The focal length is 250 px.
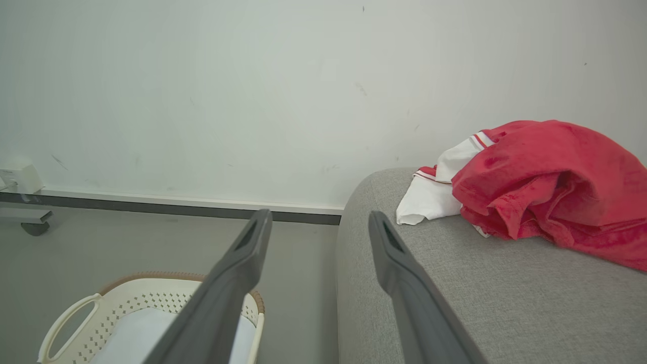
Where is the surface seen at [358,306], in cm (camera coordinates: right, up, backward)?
(4.4, -13.0, -30.5)

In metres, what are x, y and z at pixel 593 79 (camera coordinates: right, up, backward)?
(0.667, 0.300, -0.563)

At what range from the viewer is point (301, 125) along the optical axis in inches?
25.99

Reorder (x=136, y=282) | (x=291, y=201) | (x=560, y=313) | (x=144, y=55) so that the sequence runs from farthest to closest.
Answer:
(x=291, y=201) → (x=144, y=55) → (x=136, y=282) → (x=560, y=313)

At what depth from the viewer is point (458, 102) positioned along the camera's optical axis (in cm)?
61.6

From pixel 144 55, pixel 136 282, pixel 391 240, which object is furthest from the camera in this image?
pixel 144 55

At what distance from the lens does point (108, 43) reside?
0.56 metres

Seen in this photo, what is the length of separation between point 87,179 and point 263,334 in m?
0.76

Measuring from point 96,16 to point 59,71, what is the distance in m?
0.19

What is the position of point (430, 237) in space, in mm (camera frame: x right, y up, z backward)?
(132, -44, -301)

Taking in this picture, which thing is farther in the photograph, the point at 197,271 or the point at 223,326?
the point at 197,271

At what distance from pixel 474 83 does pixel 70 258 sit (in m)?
1.15

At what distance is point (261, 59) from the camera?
577 millimetres

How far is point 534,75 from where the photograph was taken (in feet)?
1.87

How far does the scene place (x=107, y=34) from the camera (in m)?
0.55

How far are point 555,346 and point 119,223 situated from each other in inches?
40.35

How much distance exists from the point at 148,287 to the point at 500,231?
1.902ft

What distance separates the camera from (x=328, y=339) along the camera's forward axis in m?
0.53

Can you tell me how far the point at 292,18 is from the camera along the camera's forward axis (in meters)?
0.53

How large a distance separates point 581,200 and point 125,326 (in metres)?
0.69

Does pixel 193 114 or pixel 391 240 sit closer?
pixel 391 240

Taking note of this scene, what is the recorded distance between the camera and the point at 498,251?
0.27m

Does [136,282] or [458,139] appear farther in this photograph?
[458,139]
